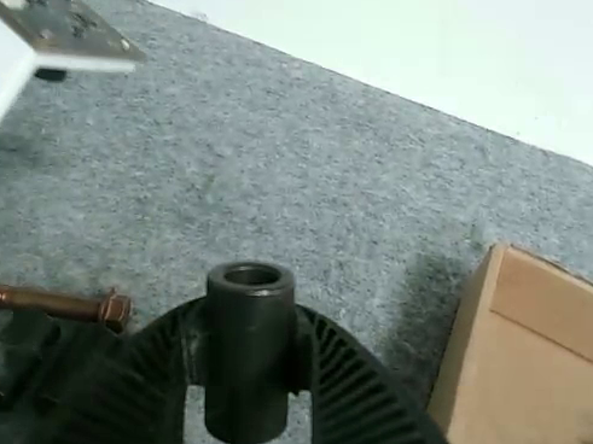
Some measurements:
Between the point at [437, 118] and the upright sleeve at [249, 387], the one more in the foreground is the upright sleeve at [249, 387].
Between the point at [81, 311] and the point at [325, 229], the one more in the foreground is the point at [81, 311].
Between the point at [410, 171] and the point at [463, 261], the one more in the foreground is the point at [463, 261].
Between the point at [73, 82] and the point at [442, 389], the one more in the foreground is the point at [442, 389].
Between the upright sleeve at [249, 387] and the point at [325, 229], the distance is 20 cm.
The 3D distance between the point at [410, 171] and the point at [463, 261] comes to 8 cm.
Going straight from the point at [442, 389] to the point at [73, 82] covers 29 cm.
